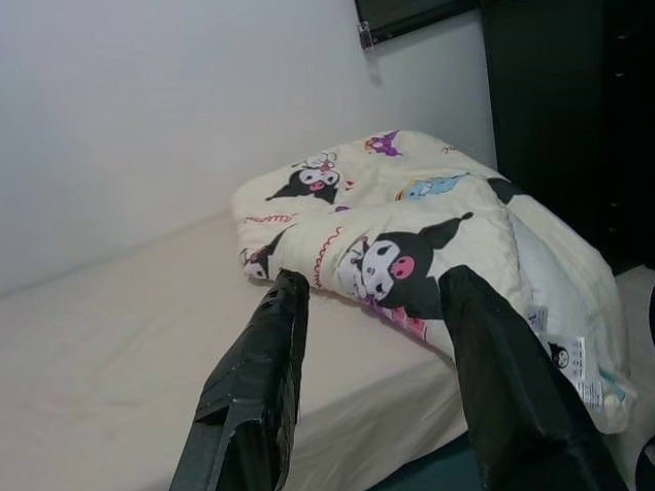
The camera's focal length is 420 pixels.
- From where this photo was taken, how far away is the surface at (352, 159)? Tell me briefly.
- About 1.236 metres.
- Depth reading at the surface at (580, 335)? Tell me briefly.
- Looks like 0.578 metres.
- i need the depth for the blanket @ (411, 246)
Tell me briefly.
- 0.694 metres.
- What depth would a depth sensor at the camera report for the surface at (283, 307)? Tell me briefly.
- Depth: 0.086 metres.
